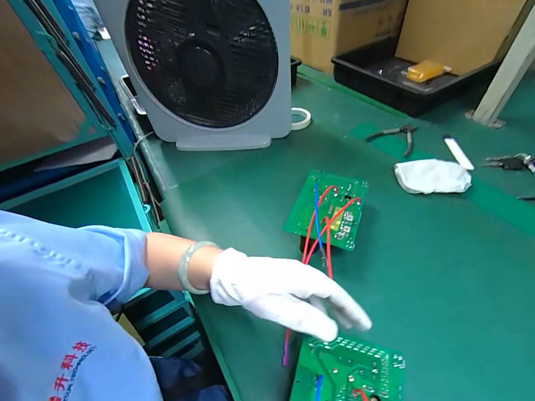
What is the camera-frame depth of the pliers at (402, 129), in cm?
63.6
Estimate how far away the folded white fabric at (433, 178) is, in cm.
51.4
